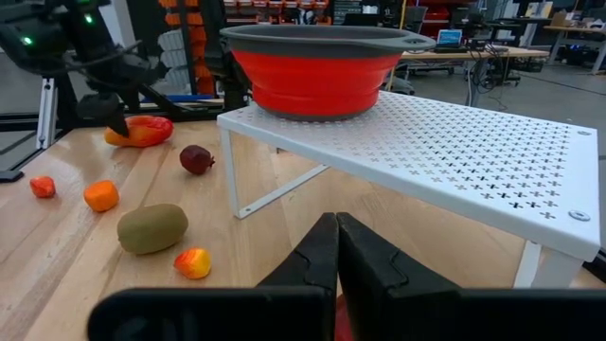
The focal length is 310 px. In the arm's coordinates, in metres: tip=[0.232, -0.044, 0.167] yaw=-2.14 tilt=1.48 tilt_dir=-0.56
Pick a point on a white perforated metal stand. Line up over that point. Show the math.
White perforated metal stand: pixel (499, 166)
Going straight down, the gripper lands: below the image
Gap right in the image ~ 0.131 m
Gap up in the image ~ 0.114 m
Image right, in the arm's axes = (cos(yaw), sin(yaw)) = (cos(-2.14), sin(-2.14)) = (-0.539, -0.842)
Image up, in the arm's axes = (-sin(yaw), cos(yaw)) = (0.842, -0.539)
Move = gap right * image right + gap up * image up = 0.131 * (-0.539, -0.842) + 0.114 * (0.842, -0.539) = (0.025, -0.172) m
New position = tip + move = (0.232, -0.044) + (0.025, -0.172) = (0.257, -0.216) m
Length of the move = sqrt(0.025**2 + (-0.172)**2) = 0.174 m
Already lined up (within 0.02 m)? 0.174 >= 0.02, so no
